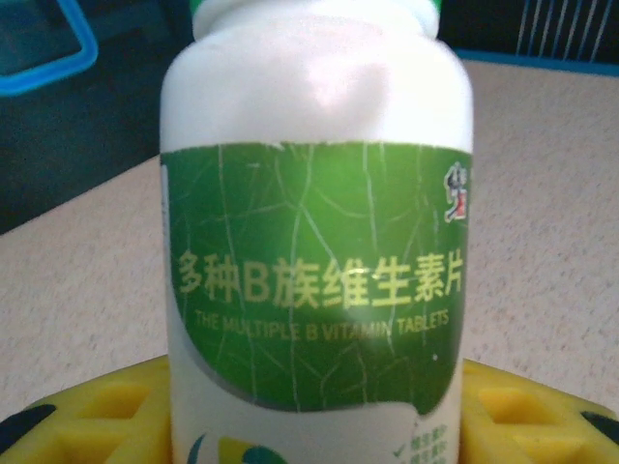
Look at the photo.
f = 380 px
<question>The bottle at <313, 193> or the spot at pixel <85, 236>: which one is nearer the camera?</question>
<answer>The bottle at <313, 193>.</answer>
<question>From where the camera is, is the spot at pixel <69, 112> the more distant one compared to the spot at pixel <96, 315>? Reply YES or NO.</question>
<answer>YES.</answer>
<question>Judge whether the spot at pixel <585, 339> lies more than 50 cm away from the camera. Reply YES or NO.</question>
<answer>NO.</answer>
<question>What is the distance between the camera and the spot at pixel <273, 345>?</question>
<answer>4.6 cm.</answer>
